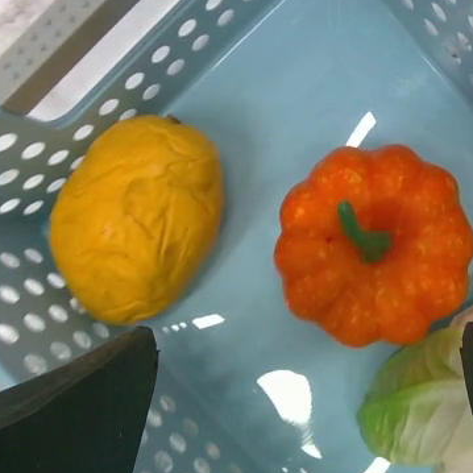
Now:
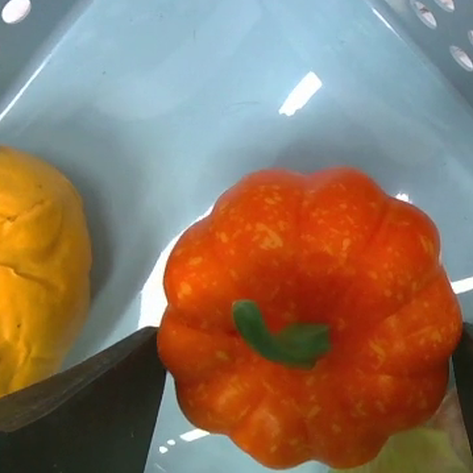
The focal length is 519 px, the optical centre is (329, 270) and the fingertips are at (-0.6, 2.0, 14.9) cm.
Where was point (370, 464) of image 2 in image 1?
[406, 358]
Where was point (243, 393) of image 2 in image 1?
[334, 281]
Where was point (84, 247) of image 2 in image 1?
[223, 191]
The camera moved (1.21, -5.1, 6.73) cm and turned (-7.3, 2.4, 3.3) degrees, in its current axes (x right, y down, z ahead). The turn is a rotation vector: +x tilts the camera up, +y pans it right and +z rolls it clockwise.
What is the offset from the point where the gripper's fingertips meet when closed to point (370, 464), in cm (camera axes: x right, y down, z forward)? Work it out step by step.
Same point in image 1: (406, 358)
Lens distortion: small
Without the rotation = (406, 358) rotated by (7.3, -2.4, -3.3) degrees = (386, 287)
Parallax in y = 287 - 464 = -177 px
Pixels from centre = 287 - 270 = 17 px
Depth = (focal length * move down - pixels from centre * move ahead) / parallax = (519 * (-5.1) - 17 * 6.73) / (-177) = (-2646.9 - 114.41) / (-177) = -2761.31 / (-177) = 15.6 cm
Right of the camera = (x - centre x) * depth / focal length = (370 - 329) * 15.6 / 519 = 1.2 cm
Down from the camera = (y - centre y) * depth / focal length = (464 - 270) * 15.6 / 519 = 5.8 cm
From the fingertips = (right, down, depth) - fingertips = (1.2, 5.8, 15.6) - (-0.6, 2.0, 14.9) = (1.8, 3.8, 0.7) cm
Between the fingers? no
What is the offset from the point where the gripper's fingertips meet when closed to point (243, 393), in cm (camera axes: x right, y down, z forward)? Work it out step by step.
Same point in image 1: (334, 281)
Lens distortion: small
Without the rotation = (334, 281) rotated by (7.3, -2.4, -3.3) degrees = (311, 215)
Parallax in y = 215 - 393 = -178 px
Pixels from centre = 215 - 270 = -55 px
Depth = (focal length * move down - pixels from centre * move ahead) / parallax = (519 * (-5.1) - (-55) * 6.73) / (-178) = (-2646.9 - (-370.15)) / (-178) = -2276.75 / (-178) = 12.8 cm
Right of the camera = (x - centre x) * depth / focal length = (243 - 329) * 12.8 / 519 = -2.1 cm
Down from the camera = (y - centre y) * depth / focal length = (393 - 270) * 12.8 / 519 = 3.0 cm
From the fingertips = (right, down, depth) - fingertips = (-2.1, 3.0, 12.8) - (-0.6, 2.0, 14.9) = (-1.5, 1.0, -2.1) cm
Between the fingers? yes
